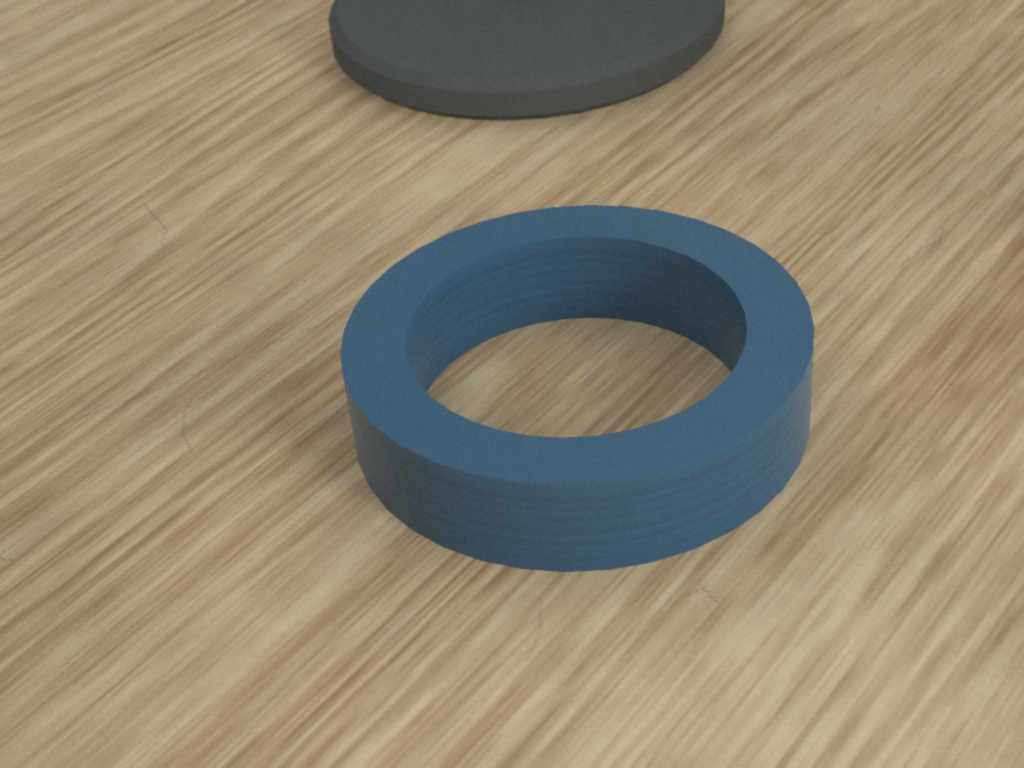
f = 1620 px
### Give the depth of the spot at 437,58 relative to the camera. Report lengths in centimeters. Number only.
49.5

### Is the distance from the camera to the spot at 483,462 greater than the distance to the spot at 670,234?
no

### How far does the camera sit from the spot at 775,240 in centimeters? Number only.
42.6

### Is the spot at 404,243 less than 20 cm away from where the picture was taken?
no

